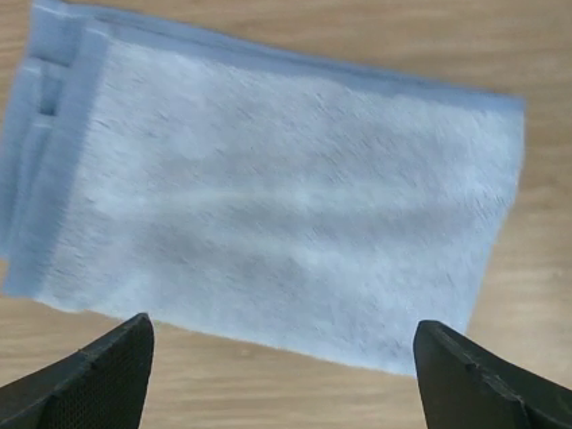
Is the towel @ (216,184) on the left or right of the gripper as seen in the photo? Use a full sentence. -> Measured against the claw, the towel @ (216,184) lies left.
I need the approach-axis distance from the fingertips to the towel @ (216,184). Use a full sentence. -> The gripper's remaining advance to be level with the towel @ (216,184) is 12.3 cm.
